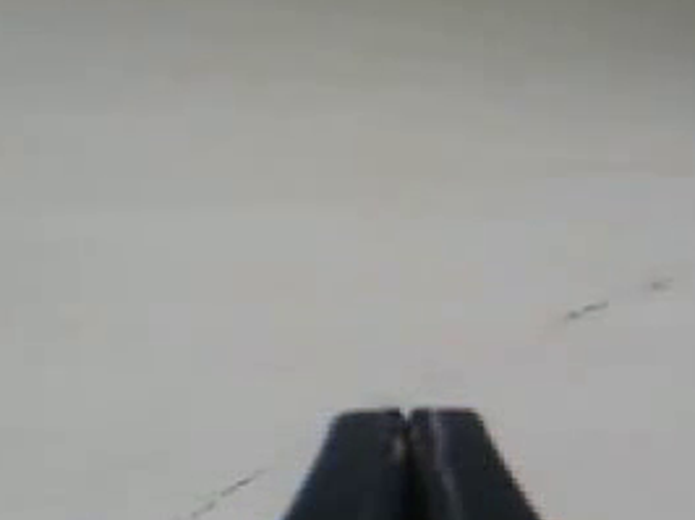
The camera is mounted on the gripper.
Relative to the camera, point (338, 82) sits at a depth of 19.2 in.
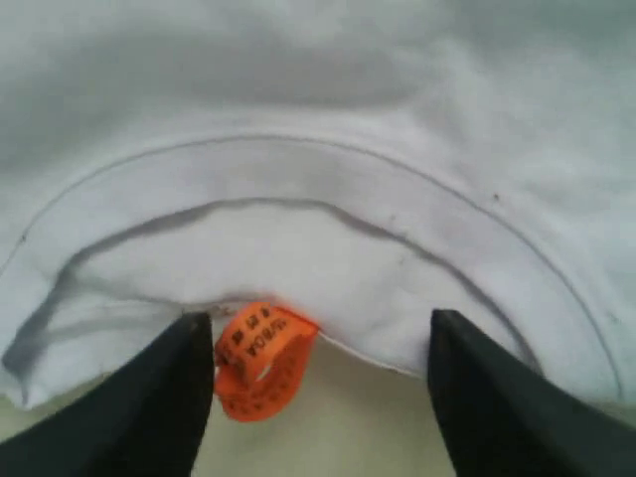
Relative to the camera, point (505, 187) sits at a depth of 5.4 in.
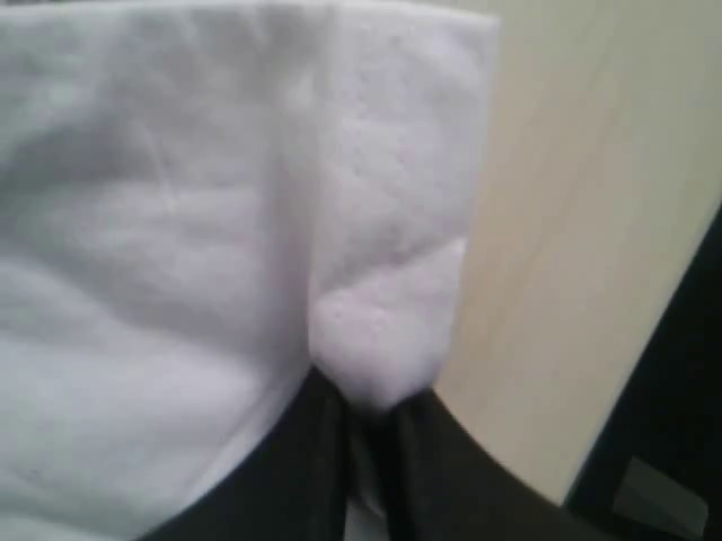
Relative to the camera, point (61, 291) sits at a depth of 4.3 in.
